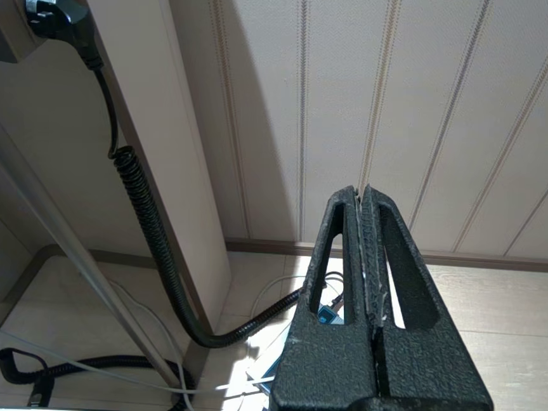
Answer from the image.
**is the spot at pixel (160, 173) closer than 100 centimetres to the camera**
Yes

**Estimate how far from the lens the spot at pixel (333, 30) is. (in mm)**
About 572 millimetres

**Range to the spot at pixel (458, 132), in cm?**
About 63.8 centimetres

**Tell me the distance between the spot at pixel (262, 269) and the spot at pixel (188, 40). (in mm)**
About 548 millimetres

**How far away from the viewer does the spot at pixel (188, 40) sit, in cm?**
About 63.1 centimetres

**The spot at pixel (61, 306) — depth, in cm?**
About 96.5 centimetres

